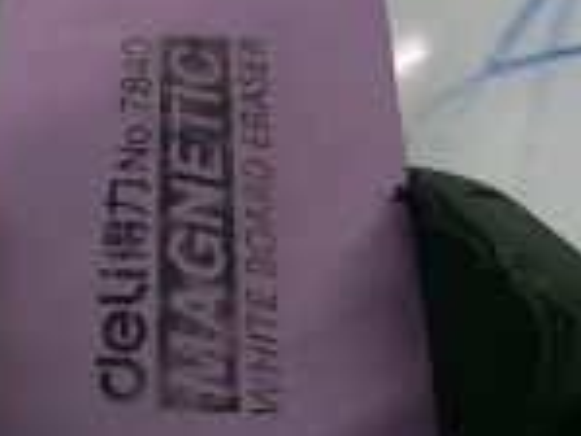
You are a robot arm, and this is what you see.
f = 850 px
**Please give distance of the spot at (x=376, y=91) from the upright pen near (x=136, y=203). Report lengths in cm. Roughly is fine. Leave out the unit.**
not visible

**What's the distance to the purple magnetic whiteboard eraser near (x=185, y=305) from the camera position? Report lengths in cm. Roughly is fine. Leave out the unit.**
8

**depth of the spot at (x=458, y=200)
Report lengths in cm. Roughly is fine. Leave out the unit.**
9

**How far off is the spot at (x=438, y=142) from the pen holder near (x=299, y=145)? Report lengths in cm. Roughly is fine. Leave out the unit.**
not in frame

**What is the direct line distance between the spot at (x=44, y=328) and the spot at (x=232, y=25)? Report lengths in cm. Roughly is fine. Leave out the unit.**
4

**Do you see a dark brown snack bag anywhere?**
no

